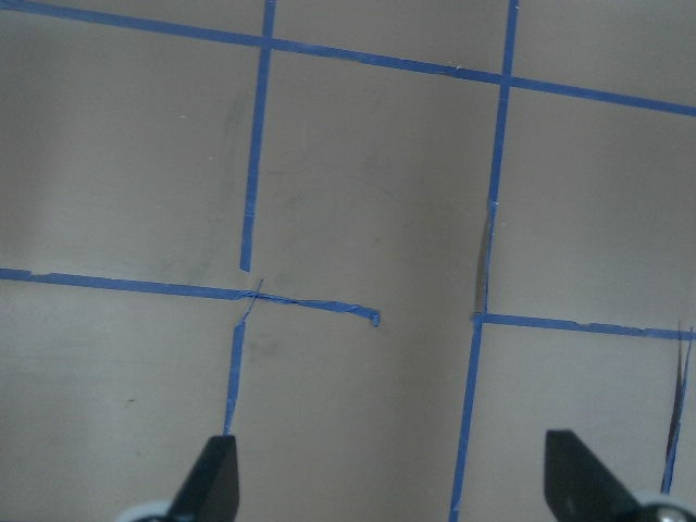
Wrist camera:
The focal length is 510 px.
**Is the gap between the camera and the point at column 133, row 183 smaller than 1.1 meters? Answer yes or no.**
yes

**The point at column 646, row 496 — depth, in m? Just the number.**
0.549

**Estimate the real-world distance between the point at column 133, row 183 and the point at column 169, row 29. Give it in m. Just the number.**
0.142

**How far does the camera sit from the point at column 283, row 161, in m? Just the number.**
0.475

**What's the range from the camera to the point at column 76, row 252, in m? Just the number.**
0.457

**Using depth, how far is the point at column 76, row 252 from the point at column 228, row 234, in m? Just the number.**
0.136

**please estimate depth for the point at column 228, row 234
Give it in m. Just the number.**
0.473

